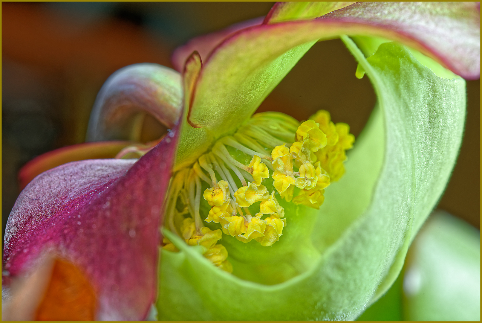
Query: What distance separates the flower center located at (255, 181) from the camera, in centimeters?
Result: 8.0
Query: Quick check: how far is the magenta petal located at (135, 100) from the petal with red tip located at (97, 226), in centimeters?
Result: 3.1
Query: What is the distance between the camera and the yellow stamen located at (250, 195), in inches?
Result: 3.1
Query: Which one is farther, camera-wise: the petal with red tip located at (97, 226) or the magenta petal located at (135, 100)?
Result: magenta petal
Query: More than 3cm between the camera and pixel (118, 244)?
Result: Yes.
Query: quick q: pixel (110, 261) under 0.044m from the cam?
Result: No.
